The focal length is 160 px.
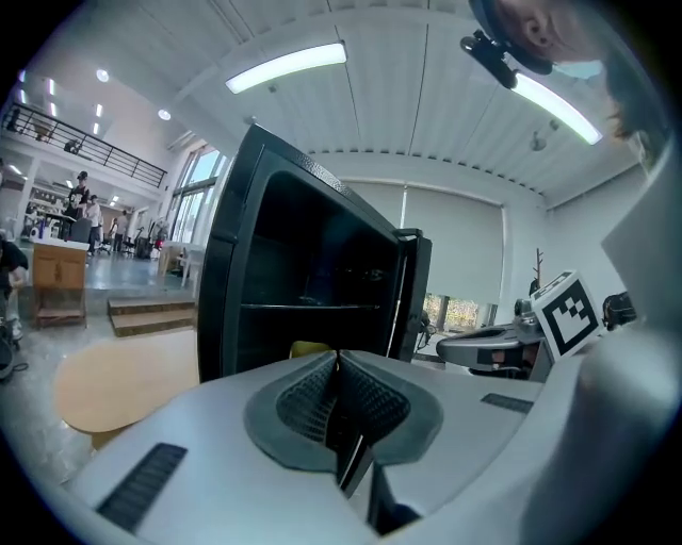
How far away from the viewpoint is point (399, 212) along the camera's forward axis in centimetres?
211.3

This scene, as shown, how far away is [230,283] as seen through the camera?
114 millimetres

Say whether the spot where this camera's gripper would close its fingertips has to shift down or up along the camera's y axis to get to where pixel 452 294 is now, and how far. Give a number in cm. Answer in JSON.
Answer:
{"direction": "down", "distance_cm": 24.8}

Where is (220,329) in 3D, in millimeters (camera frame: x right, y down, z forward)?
(-98, 47, 109)

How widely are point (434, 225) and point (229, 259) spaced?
7.974 ft

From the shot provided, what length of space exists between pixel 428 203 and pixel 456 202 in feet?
1.425

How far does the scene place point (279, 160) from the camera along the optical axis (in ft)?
0.401

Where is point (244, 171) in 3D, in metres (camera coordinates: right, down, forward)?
(-0.078, -0.082, 0.106)

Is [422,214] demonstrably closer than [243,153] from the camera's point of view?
No

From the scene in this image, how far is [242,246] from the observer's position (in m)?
0.117

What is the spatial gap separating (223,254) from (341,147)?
8.574ft

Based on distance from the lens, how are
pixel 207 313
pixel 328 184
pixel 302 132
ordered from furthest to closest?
pixel 302 132
pixel 328 184
pixel 207 313

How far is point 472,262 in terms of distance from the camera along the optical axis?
1.868m

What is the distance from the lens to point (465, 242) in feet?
6.223

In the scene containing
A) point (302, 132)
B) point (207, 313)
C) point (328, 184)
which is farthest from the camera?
point (302, 132)

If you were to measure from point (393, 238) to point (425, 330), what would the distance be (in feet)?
6.287

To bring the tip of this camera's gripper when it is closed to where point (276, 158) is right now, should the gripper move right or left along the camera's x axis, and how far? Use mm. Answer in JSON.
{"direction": "left", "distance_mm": 65}

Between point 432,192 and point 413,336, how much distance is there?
242.0cm

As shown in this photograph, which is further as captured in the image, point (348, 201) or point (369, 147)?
point (369, 147)

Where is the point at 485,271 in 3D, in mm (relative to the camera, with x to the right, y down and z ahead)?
(2045, -5, 1819)

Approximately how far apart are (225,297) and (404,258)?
327 millimetres

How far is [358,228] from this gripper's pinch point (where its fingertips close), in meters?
0.174

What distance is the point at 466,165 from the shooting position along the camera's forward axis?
1.716 metres

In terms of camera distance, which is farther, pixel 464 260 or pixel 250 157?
pixel 464 260

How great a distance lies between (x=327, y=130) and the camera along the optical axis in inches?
65.35

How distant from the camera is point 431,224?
2.010 meters

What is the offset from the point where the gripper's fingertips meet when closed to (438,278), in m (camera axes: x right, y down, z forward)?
(1.317, 0.028, 1.867)
